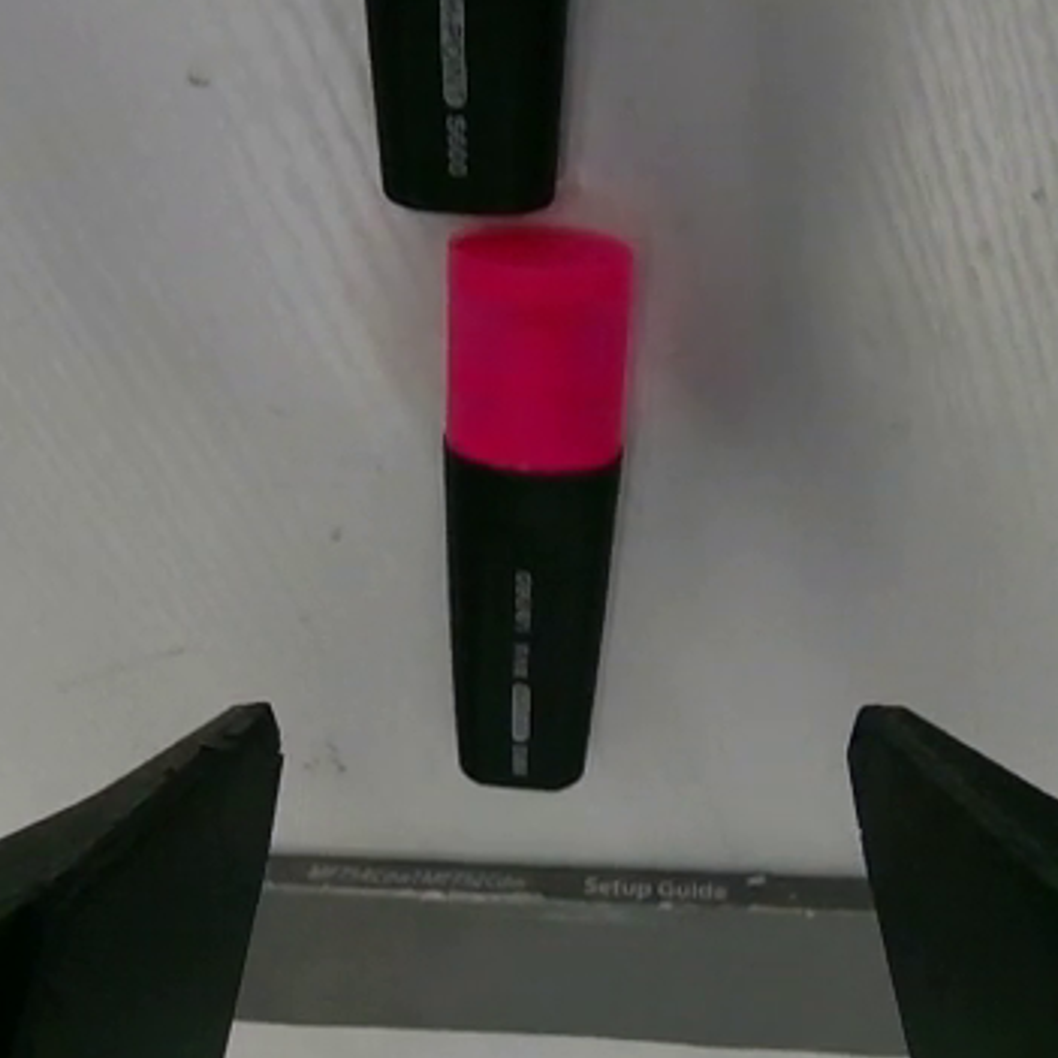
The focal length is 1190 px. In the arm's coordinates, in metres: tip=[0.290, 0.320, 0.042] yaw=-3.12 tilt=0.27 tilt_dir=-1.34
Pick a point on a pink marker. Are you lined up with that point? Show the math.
Pink marker: at (538, 293)
Where the gripper would land: (576, 547)
Gap right in the image ≈ -0.005 m
Gap up in the image ≈ 0.042 m
Image right, in the arm's axes = (cos(yaw), sin(yaw)) = (cos(-3.12), sin(-3.12)) = (-1.000, -0.022)
Image up, in the arm's axes = (-sin(yaw), cos(yaw)) = (0.022, -1.000)
Move = gap right × image right + gap up × image up = -0.005 × (-1.000, -0.022) + 0.042 × (0.022, -1.000) = (0.006, -0.042) m
Target = tip + move = (0.290, 0.320) + (0.006, -0.042) = (0.296, 0.278) m
Length of the move = √(0.006² + (-0.042)²) = 0.042 m
Lined up (within 0.02 m)? 0.042 ≥ 0.02, so no
